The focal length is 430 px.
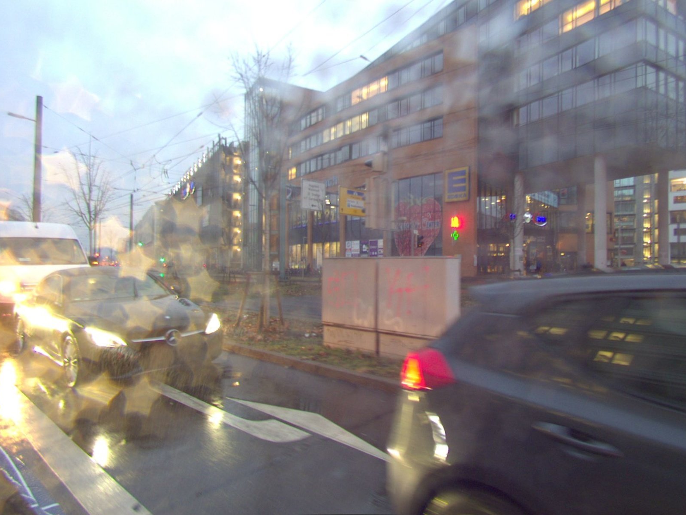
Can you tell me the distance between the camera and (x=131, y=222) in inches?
2079

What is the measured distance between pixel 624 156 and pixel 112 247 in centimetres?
5883

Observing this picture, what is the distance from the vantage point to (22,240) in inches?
418

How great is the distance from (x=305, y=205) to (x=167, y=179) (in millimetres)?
9053

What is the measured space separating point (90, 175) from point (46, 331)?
13.3 metres

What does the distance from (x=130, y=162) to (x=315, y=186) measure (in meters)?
12.0

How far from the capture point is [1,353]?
283 inches

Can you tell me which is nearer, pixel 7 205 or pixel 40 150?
pixel 40 150

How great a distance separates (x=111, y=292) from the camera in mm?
7064

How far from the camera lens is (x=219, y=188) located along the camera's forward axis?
78.1 metres

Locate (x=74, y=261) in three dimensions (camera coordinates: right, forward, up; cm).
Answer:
(-681, 1106, -9)

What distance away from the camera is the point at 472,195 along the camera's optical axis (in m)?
38.7

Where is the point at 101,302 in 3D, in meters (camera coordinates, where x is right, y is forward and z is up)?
(-4.18, 7.53, -0.76)

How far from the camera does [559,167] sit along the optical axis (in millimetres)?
36256

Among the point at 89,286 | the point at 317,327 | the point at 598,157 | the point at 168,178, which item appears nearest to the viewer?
the point at 89,286

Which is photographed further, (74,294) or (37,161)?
(37,161)

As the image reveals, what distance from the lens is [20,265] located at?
978 cm

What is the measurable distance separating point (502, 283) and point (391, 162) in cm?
780

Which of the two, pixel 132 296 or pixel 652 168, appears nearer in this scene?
pixel 132 296

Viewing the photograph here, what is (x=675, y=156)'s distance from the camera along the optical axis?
3239 centimetres

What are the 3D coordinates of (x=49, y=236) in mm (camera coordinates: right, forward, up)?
(-7423, 11061, 525)

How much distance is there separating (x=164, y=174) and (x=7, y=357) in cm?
2154

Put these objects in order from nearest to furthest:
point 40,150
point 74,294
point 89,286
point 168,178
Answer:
point 74,294, point 89,286, point 40,150, point 168,178
